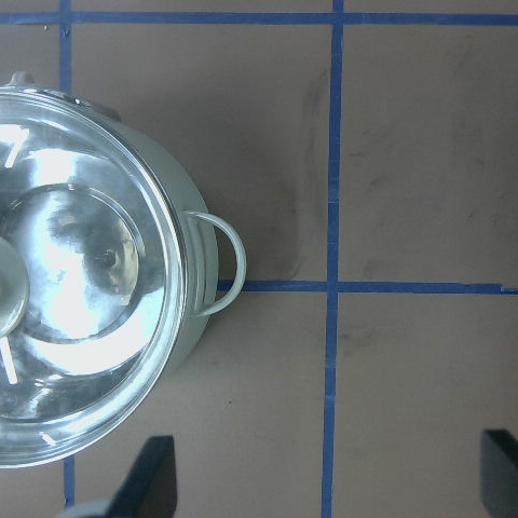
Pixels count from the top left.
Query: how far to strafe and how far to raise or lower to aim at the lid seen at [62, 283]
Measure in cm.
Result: Left by 19.6 cm, up by 1.5 cm.
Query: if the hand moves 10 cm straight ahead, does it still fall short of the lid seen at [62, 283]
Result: Yes.
